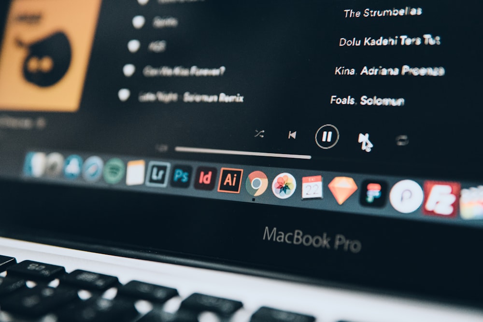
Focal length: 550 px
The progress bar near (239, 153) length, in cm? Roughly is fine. 5 centimeters
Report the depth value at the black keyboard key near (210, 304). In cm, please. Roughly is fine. 14 centimeters
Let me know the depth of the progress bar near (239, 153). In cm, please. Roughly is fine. 19 centimeters
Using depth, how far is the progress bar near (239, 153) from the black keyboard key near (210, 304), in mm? 61 millimeters
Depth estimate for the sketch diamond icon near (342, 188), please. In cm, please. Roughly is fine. 17 centimeters
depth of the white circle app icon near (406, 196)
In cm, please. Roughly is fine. 16 centimeters
